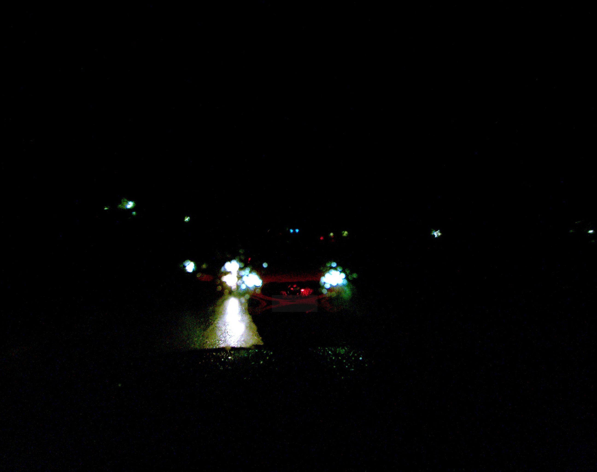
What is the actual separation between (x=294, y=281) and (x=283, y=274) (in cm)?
33

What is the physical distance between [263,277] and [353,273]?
6081 millimetres

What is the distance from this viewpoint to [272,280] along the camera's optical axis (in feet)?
11.6

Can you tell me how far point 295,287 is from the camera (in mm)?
3295

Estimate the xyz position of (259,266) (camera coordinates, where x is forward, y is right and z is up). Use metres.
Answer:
(4.36, -0.83, -0.58)

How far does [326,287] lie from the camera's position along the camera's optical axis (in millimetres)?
3361

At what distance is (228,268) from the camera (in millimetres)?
5929

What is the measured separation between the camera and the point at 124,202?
59223 mm

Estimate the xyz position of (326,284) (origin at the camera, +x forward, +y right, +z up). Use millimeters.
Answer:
(3477, 442, -760)

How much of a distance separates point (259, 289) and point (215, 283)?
289 cm

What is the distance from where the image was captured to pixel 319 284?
3404mm

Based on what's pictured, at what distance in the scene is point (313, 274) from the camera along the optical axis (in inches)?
148

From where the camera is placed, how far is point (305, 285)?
3346 mm

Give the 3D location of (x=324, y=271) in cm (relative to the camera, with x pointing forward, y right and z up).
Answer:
(395, 46, -63)

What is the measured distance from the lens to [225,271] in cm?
587
